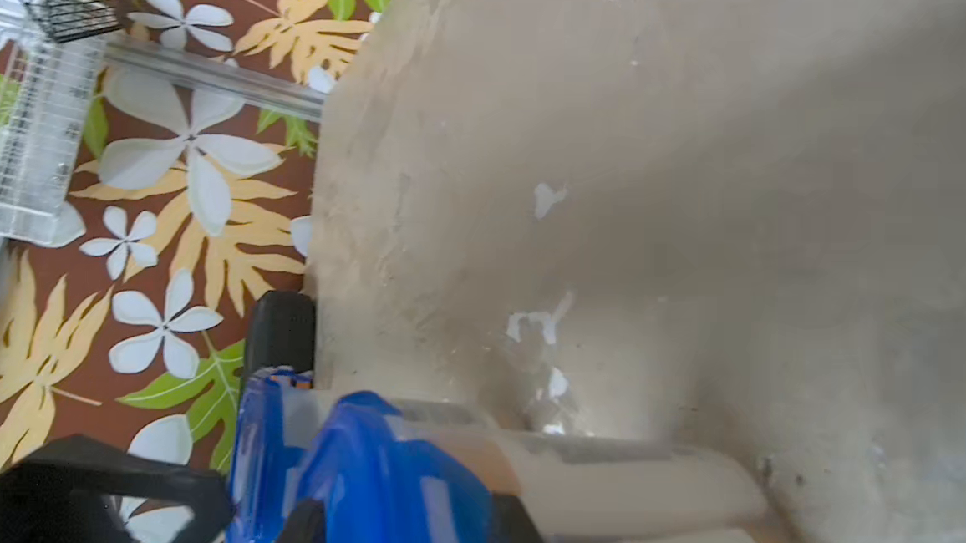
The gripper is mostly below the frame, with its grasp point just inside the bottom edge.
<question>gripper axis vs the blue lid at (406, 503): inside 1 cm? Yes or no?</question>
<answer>No.</answer>
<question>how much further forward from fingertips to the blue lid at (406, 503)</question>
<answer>2.2 cm.</answer>
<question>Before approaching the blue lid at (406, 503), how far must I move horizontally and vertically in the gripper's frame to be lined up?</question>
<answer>0.1 cm to the right; 2.4 cm down.</answer>
